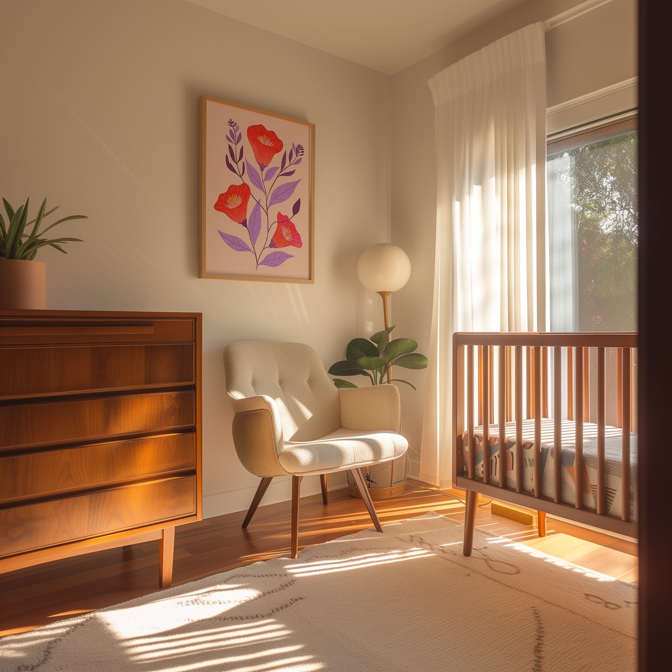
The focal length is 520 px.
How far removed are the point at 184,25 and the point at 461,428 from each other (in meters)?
2.30

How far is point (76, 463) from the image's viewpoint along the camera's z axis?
1671 mm

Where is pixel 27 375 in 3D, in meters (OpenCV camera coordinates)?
(-0.94, 0.12, 1.59)

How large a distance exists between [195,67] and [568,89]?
1798mm

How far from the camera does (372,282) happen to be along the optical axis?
299 cm

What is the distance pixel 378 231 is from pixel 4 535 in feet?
8.37

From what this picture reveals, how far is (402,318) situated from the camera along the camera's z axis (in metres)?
3.36

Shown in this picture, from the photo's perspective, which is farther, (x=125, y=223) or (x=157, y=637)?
(x=125, y=223)

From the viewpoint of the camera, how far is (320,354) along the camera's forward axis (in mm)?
3051

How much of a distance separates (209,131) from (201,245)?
22.4 inches

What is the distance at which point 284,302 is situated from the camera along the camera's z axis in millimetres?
2900

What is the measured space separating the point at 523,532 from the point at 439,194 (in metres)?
1.83

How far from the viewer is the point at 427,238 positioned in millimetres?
3186

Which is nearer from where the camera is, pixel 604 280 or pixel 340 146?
pixel 604 280

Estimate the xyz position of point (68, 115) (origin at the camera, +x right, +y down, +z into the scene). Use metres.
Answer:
(-1.14, -0.94, 2.23)

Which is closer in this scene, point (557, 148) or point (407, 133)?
point (557, 148)

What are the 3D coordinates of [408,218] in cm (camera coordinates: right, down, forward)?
(46, -74, 331)

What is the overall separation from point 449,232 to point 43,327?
84.0 inches

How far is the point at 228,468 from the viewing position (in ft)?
8.76

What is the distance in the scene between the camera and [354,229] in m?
3.23

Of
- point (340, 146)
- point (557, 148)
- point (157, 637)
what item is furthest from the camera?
point (340, 146)

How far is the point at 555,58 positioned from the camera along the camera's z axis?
2.49 metres

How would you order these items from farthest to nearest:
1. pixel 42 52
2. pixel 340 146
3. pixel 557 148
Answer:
1. pixel 340 146
2. pixel 557 148
3. pixel 42 52
